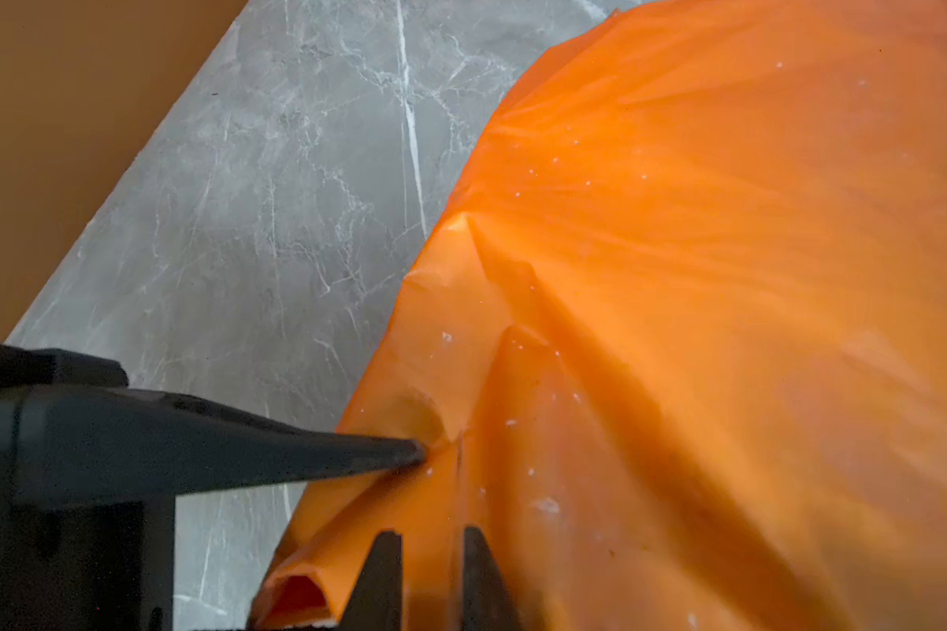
sideways and up-down fingertip shift to the paper seen at (750, 286) (cm): right: 6.3, then up: 3.7
the paper seen at (750, 286) distance from lens (cm): 10.0
